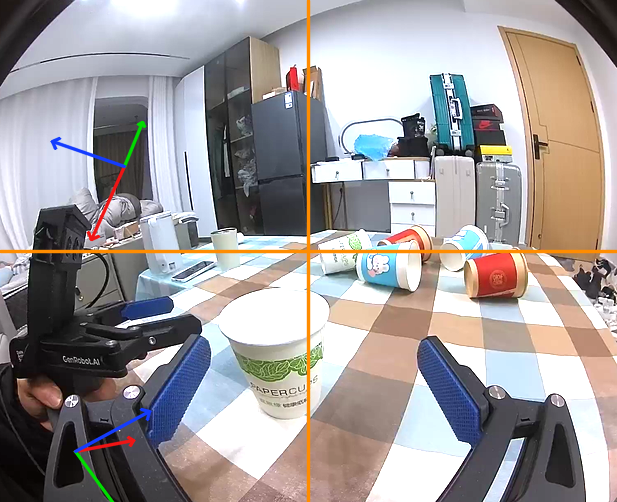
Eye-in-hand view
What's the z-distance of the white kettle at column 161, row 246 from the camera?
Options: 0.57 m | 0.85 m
0.85 m
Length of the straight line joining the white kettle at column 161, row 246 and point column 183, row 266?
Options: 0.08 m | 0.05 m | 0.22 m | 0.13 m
0.13 m
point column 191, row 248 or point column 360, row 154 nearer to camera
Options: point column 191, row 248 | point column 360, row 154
point column 191, row 248
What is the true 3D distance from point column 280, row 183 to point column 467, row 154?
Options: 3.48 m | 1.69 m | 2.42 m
1.69 m
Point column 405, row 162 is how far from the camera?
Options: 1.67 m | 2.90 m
1.67 m
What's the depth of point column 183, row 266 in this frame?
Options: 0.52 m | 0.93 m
0.93 m
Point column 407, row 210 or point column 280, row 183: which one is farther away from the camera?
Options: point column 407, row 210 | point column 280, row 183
point column 280, row 183
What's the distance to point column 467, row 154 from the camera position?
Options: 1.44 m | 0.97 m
1.44 m
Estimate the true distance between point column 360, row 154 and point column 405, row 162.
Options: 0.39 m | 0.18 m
0.39 m
